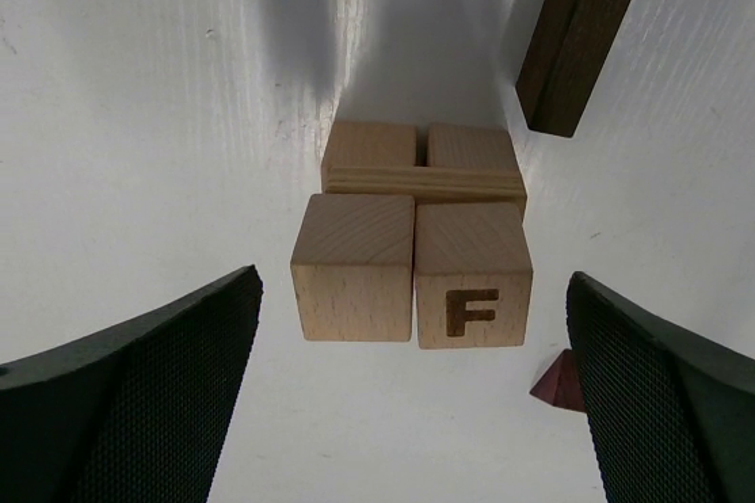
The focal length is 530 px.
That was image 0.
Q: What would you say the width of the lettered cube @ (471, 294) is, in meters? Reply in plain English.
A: roughly 0.029 m
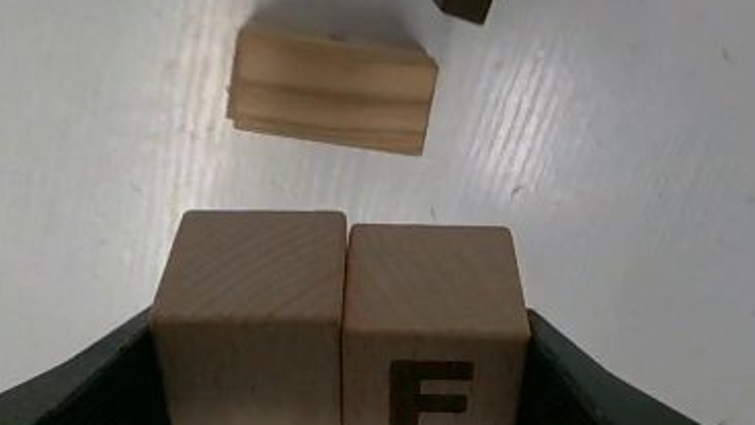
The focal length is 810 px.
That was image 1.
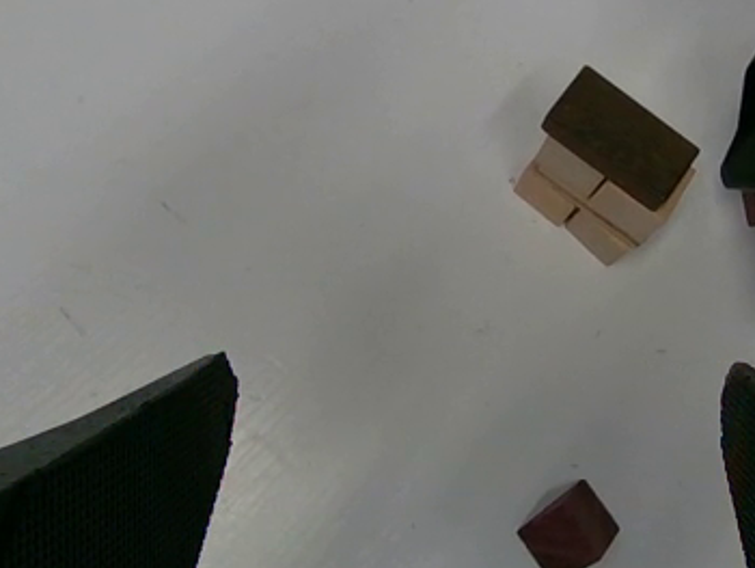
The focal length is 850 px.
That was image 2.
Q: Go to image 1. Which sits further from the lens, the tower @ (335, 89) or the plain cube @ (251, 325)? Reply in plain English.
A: The tower is more distant.
